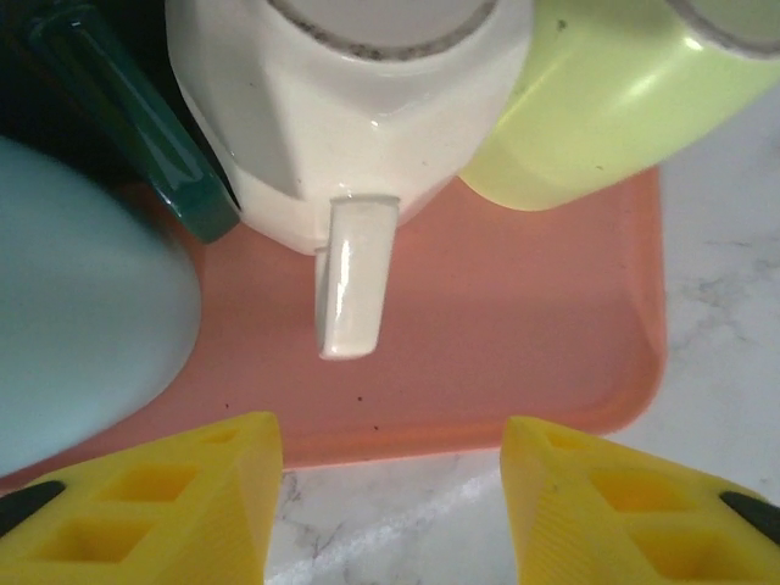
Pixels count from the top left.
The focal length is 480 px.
1. A hand reaching in from which edge of the photo is more likely to knock the blue mug at (74, 318), left or right? Answer in JSON.
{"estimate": "left"}
2. Suppose the cream mug at (354, 109) is dragged straight away from the lime mug at (611, 109). Which way does it move in the camera's view, left or right? Answer in JSON.
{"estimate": "left"}
3. Imagine a barrier running down the right edge of the frame. Which would be nearer to it sideways, the cream mug at (354, 109) or the blue mug at (74, 318)? Answer in JSON.
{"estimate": "the cream mug"}
4. Looking at the front of a transparency of this image, is the lime mug at (611, 109) on the right or left of the teal mug at (133, 123)? Answer in JSON.
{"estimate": "right"}
